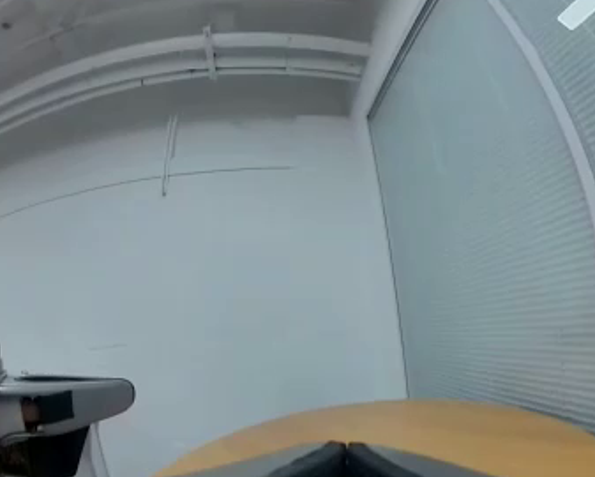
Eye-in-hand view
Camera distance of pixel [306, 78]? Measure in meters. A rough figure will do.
About 2.37 meters.

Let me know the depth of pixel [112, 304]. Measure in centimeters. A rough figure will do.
That's 155 centimeters.

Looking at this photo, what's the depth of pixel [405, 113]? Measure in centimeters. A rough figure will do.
The camera is 134 centimeters from pixel [405, 113].

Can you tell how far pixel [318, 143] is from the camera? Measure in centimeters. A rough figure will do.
Depth: 208 centimeters.

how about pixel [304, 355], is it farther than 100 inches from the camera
No

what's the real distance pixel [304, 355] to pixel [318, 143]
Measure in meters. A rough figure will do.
Somewhere around 1.55 meters.

